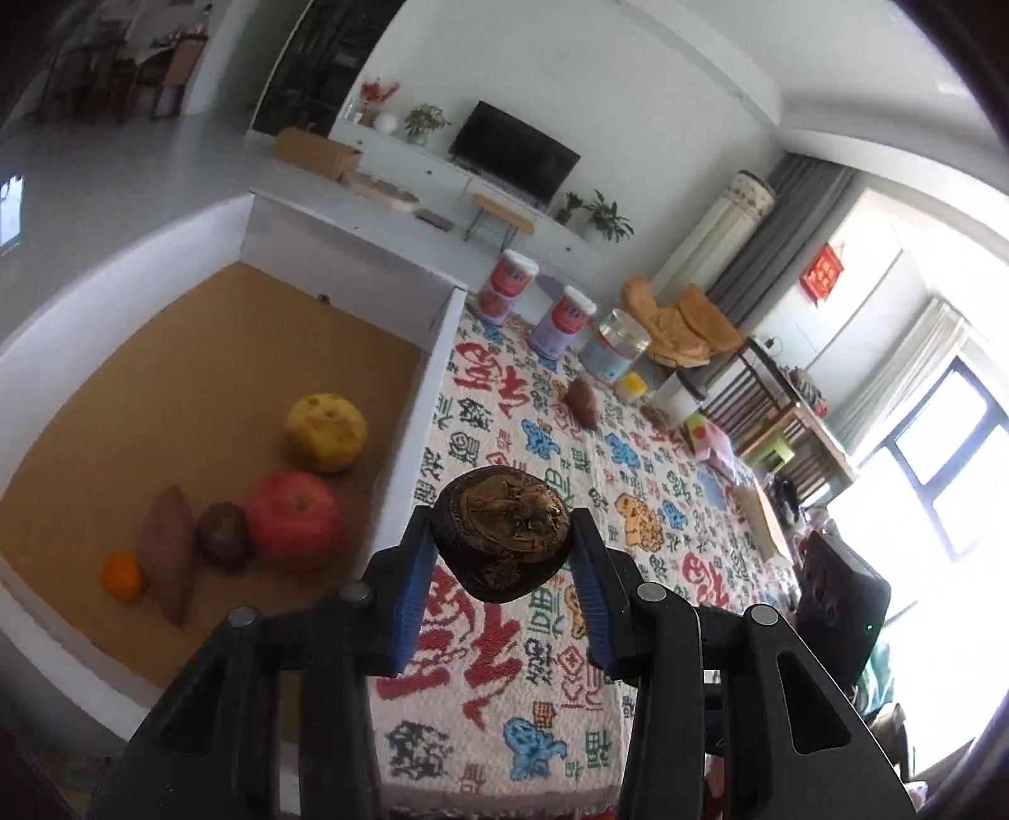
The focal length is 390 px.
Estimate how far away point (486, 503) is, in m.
0.11
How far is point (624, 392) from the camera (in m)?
0.73
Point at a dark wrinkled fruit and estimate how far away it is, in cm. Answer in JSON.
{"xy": [501, 542], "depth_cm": 10.0}
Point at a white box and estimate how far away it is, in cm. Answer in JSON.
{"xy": [436, 354], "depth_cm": 32.6}
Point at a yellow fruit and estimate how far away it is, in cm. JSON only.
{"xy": [325, 431], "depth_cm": 27.0}
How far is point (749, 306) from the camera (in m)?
2.33
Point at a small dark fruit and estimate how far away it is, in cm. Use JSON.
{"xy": [222, 533], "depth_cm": 20.0}
